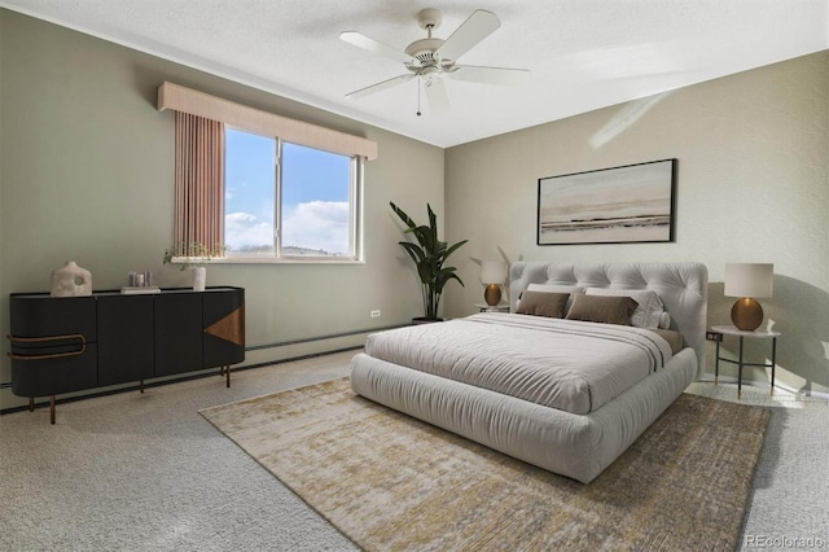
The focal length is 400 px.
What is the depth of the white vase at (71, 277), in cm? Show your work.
Opposite edges: (50, 279), (92, 279)
Real size: about 27.4 cm
Size in the image = 92 - 50 = 42 px
Distance from the camera = focal length * real size / size in the image = 400 * 27.4 / 42 = 261.0 cm
